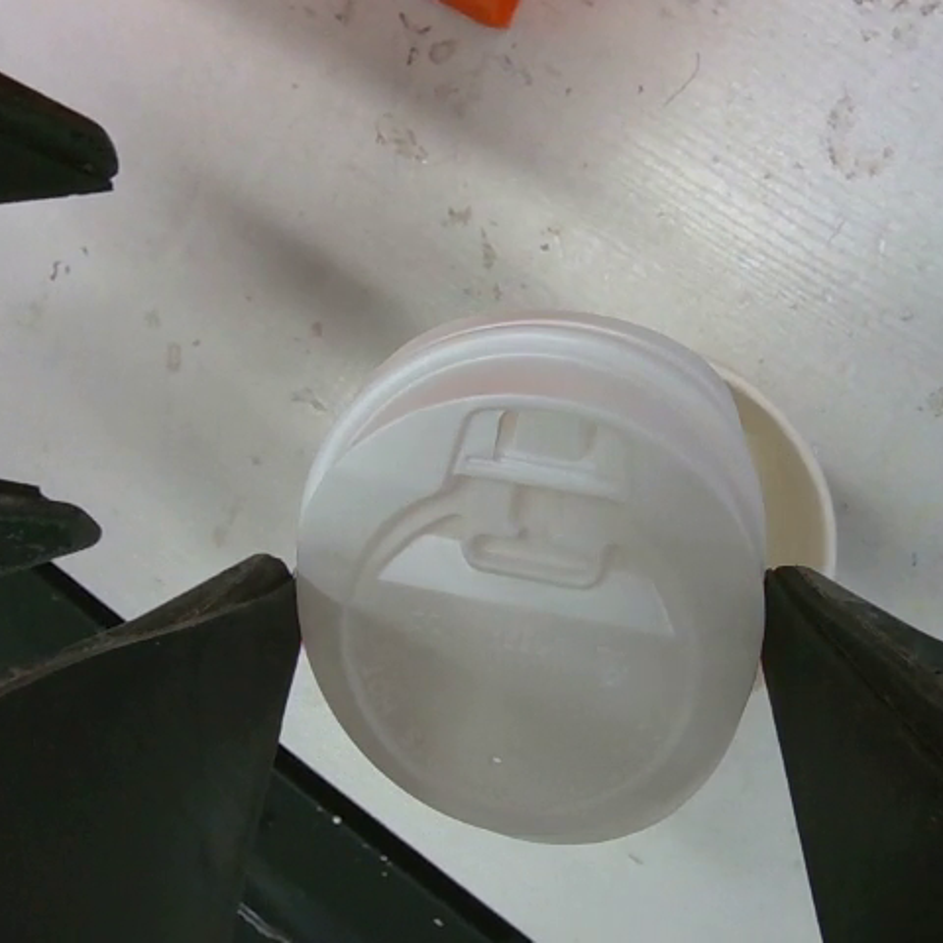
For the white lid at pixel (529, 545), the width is 7.3 cm.
